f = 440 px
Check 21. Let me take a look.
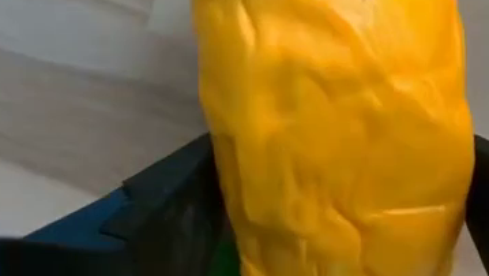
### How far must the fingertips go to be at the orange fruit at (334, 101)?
around 1.5 inches

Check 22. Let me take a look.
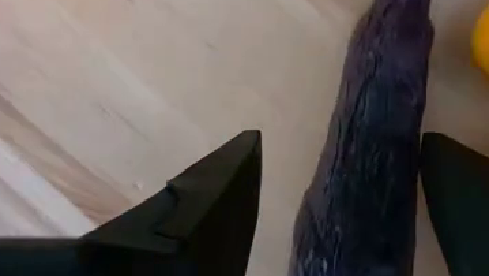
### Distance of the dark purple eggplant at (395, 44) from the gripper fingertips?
around 1.2 inches

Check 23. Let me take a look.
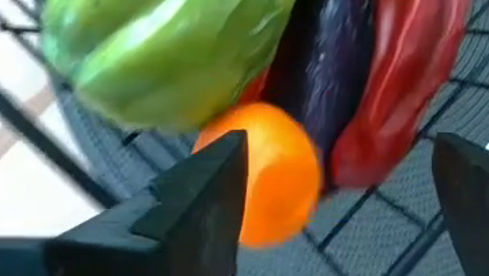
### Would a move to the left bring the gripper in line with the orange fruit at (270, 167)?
yes

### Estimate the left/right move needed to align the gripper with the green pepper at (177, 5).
left by 1.7 inches

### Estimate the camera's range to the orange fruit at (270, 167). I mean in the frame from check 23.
around 5.1 inches

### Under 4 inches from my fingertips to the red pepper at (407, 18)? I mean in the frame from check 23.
yes

